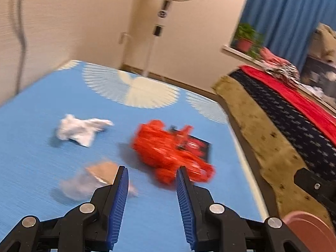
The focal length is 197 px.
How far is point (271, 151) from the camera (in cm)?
57.3
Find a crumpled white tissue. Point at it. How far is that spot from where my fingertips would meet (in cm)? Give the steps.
Where the fingertips would meet: at (153, 174), depth ≈ 13.1 cm
Crumpled white tissue: at (82, 130), depth ≈ 28.0 cm
Ahead = object depth − fingertip depth = 28.0 − 13.1 = 14.9 cm
Right of the fingertips ≈ -10.6 cm
Down from the fingertips ≈ -2.4 cm
Straight-line distance = √(ahead² + right² + down²) = √(14.9² + (-10.6)² + (-2.4)²) = 18.4 cm
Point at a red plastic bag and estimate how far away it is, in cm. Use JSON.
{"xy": [169, 154], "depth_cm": 26.1}
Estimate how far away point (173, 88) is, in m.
0.556
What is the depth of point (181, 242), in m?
0.188
